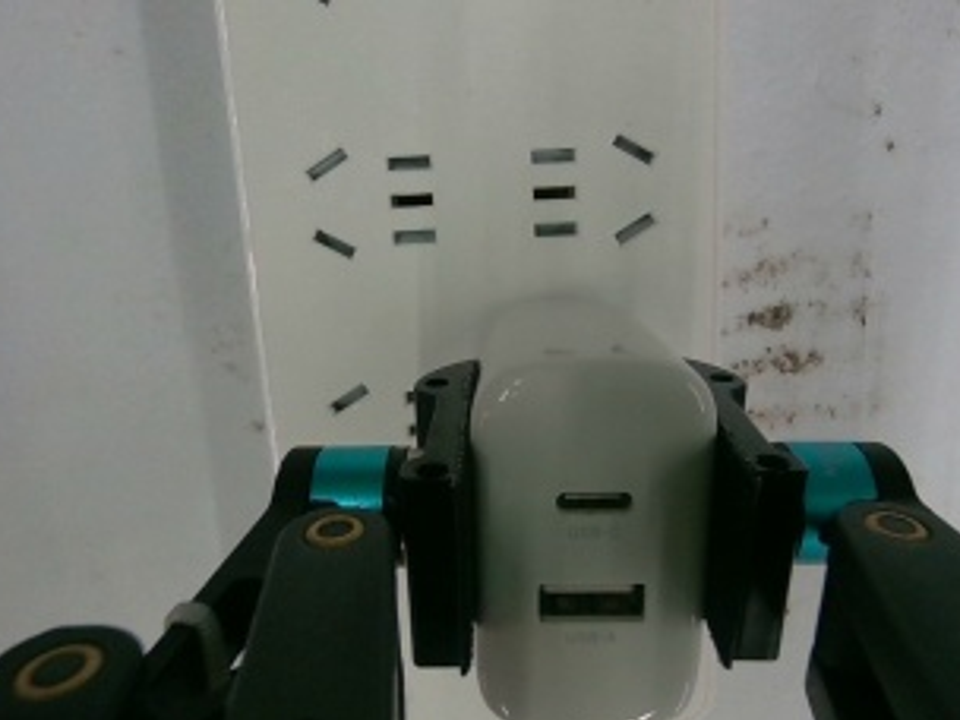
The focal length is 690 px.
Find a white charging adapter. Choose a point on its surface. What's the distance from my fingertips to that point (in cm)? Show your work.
Where the fingertips would meet: pixel (555, 418), depth ≈ 11.2 cm
White charging adapter: pixel (592, 418), depth ≈ 8.0 cm
Ahead = object depth - fingertip depth = 8.0 - 11.2 = -3.2 cm
Right of the fingertips ≈ 0.2 cm
Down from the fingertips ≈ -0.2 cm
Distance = sqrt(ahead^2 + right^2 + down^2) = sqrt((-3.2)^2 + 0.2^2 + (-0.2)^2) = 3.2 cm
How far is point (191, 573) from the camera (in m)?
0.164
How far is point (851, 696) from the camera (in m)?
0.068
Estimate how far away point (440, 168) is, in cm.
12.0
